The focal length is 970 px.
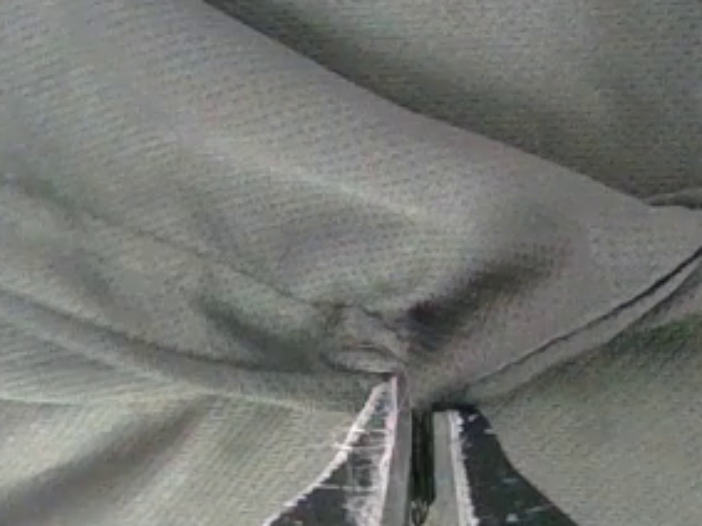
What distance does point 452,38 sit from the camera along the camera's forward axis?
0.138 meters

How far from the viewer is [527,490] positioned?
0.098 meters

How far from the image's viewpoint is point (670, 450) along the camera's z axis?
5.83 inches

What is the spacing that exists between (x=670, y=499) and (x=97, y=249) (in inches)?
4.08

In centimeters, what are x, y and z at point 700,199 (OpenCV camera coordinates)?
(5.0, -0.9, 13.4)

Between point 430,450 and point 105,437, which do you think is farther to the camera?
point 105,437

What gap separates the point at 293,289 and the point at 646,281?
0.183ft

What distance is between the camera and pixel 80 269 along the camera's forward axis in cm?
17.1

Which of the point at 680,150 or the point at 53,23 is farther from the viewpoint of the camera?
the point at 53,23

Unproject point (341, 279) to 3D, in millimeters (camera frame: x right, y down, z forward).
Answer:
(-1, 3, 154)

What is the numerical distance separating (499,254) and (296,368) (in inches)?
1.68

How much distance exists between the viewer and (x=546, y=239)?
140mm

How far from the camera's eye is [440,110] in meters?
0.143

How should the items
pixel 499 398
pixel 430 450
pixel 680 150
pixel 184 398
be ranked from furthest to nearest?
pixel 184 398, pixel 499 398, pixel 680 150, pixel 430 450

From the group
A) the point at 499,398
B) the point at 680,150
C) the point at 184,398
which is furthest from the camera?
the point at 184,398

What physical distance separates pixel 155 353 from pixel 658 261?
0.085 metres

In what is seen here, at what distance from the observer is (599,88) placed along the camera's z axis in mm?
134

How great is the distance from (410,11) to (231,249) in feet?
0.159

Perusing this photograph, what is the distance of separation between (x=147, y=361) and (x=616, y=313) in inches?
3.12

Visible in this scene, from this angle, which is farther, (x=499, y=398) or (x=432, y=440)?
(x=499, y=398)

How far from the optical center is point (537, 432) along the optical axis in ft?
0.511

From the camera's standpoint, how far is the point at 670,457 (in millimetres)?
149

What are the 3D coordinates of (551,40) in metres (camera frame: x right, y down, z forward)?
(0.028, -0.031, 0.134)
